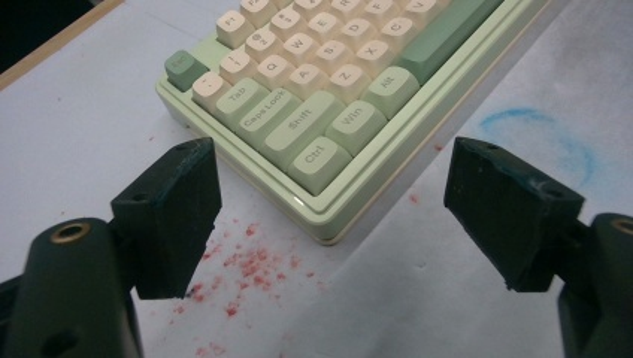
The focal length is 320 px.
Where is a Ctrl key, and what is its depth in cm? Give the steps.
Pixel: (324, 158)
Edge pixels: (300, 184), (337, 144)
Span in the image = sqrt((337 - 300)^2 + (184 - 144)^2) = 54 px
Actual span ≈ 2.2 cm
Depth = focal length * actual span / span in the image = 320 * 2.2 / 54 = 13.0 cm
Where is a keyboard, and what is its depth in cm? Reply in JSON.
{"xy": [321, 84], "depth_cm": 15.5}
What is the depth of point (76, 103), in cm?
25.3
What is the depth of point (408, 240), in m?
0.133
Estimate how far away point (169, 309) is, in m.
0.144
